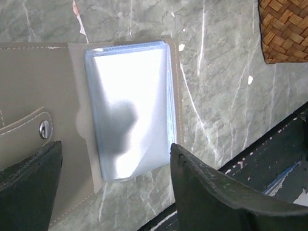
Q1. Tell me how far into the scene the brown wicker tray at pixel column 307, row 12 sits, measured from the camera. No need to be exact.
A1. The camera is 260 mm from the brown wicker tray at pixel column 307, row 12.

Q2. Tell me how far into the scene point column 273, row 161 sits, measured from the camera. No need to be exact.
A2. The camera is 346 mm from point column 273, row 161.

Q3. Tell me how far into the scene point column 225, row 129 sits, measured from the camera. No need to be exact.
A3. The camera is 285 mm from point column 225, row 129.

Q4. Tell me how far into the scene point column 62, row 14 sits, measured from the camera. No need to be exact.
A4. The camera is 169 mm from point column 62, row 14.

